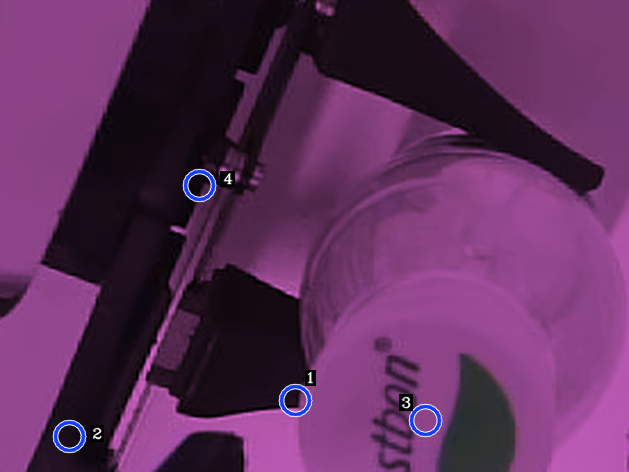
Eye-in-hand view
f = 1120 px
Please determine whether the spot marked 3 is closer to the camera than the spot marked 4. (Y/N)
Y
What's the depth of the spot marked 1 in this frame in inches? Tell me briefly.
Depth: 9.4 inches.
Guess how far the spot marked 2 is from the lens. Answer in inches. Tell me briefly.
Depth: 9.3 inches.
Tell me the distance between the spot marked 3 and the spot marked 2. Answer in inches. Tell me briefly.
About 5.0 inches apart.
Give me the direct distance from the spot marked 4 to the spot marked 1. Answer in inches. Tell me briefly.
About 2.1 inches, straight-line.
